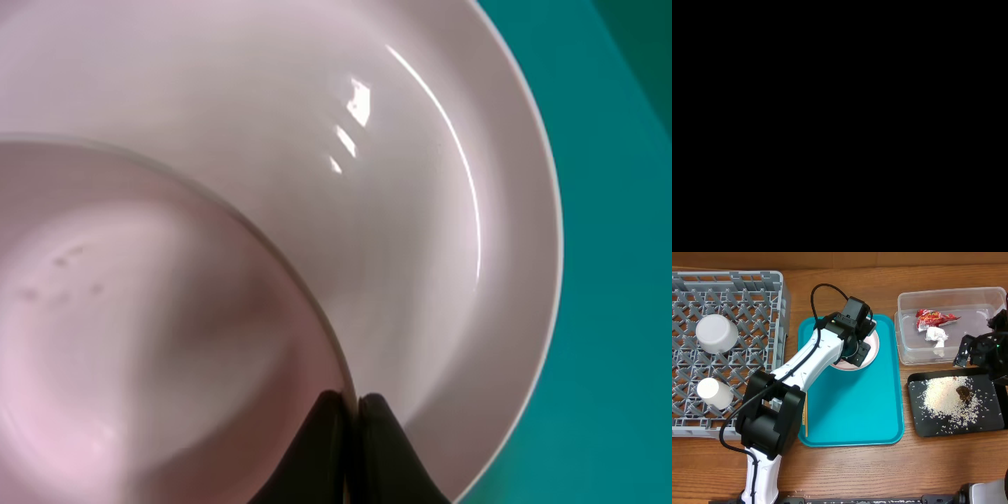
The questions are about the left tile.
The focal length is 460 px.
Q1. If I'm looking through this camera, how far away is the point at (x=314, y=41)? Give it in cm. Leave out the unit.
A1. 12.2

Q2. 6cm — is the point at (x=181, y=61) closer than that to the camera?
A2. No.

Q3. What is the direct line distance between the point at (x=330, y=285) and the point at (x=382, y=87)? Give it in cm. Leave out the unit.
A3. 5.6

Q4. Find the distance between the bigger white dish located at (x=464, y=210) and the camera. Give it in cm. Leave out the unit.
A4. 12.6

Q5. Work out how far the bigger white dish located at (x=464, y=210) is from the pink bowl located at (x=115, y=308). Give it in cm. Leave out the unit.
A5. 10.1

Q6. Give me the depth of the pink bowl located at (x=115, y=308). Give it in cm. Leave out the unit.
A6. 12.9

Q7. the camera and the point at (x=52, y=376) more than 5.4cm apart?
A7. Yes.

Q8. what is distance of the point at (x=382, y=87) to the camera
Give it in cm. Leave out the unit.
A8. 12.2

